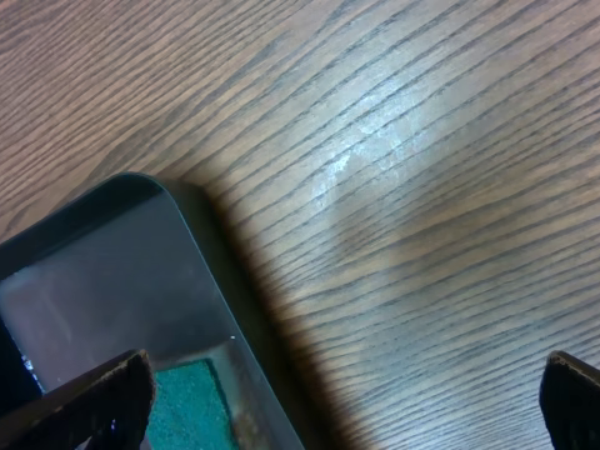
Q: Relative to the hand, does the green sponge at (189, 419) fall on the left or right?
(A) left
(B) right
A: A
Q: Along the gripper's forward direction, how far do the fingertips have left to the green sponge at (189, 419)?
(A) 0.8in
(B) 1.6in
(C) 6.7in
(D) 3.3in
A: D
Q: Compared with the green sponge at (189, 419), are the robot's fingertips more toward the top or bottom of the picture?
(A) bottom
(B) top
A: B
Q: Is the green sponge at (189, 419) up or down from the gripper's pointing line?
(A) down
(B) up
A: A
